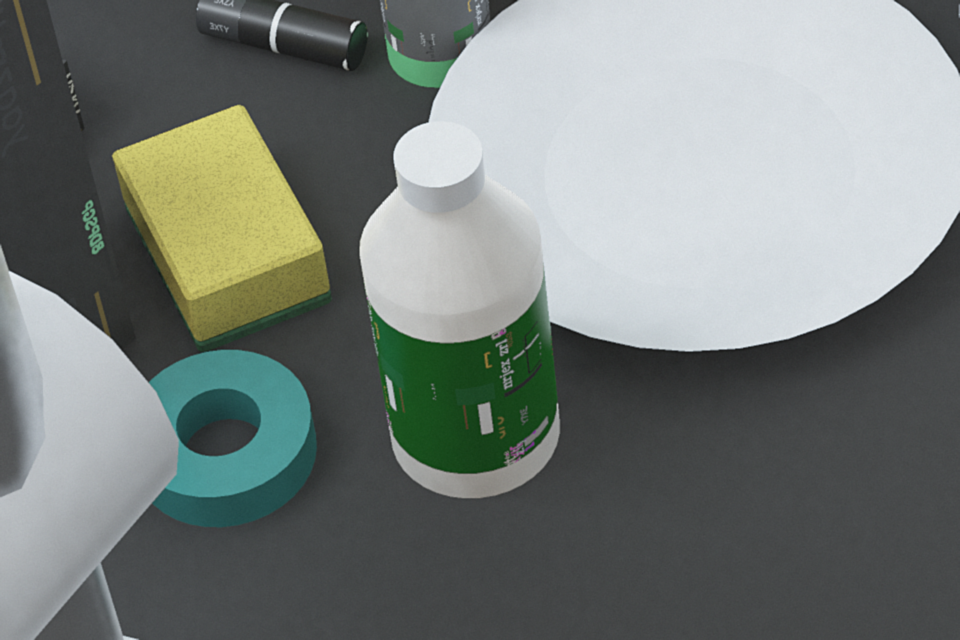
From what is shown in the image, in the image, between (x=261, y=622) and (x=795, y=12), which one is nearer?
(x=261, y=622)

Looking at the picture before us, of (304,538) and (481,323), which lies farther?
(304,538)

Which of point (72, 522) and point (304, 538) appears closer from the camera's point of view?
point (72, 522)

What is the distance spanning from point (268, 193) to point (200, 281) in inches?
1.94

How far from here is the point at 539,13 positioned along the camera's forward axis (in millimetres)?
1274

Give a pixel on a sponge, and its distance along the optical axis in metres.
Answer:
(222,228), 1.193 metres

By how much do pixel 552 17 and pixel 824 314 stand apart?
0.641ft

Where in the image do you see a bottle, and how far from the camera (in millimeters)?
[460, 320], 1065 millimeters

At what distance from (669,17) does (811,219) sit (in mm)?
120

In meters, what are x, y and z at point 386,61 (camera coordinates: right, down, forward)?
(-0.039, -0.108, 1.292)

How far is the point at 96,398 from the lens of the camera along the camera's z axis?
89.8cm

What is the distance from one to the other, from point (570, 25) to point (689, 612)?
0.935 feet

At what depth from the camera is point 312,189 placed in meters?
1.249

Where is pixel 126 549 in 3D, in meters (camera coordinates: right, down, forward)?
(-0.130, 0.085, 1.143)

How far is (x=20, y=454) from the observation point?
0.874m

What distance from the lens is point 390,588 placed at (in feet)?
3.681

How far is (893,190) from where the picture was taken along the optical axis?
1210 millimetres

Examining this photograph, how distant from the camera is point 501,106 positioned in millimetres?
1252

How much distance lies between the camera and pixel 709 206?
1221mm
